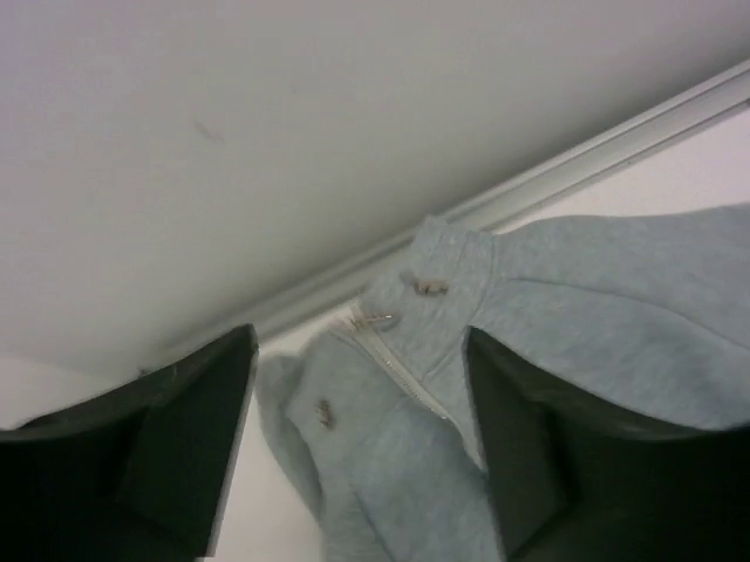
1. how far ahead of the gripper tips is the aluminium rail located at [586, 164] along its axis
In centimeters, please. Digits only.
30.3
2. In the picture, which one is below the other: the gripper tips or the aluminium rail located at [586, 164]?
the gripper tips
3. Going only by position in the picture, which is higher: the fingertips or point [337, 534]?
the fingertips
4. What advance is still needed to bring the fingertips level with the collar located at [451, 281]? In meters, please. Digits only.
0.213
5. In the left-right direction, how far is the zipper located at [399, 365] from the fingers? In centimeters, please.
right: 2.6
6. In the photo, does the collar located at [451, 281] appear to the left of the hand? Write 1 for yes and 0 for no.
0
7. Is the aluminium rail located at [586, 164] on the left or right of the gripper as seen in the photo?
right
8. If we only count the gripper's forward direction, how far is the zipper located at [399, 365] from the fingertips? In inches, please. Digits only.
5.2
